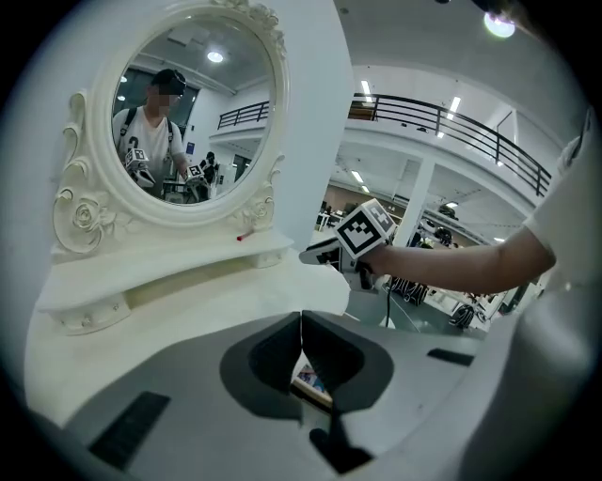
camera to the spot at (341, 251) distance pls
Use cm. A rough figure will do. Digits only. 24
Along the viewing direction, how far away is the spot at (418, 227) in cm? A rough figure will do. Digits only. 210
Tell me the distance from the viewpoint to the spot at (267, 326). Use cm. A rough figure will do. Digits only. 8
Please tell me the depth of the spot at (271, 321) as seen from the camera. Use cm. A rough figure will do. Digits only. 9
I need to know which is nearer the camera, the spot at (295, 139) or the spot at (319, 202). spot at (295, 139)
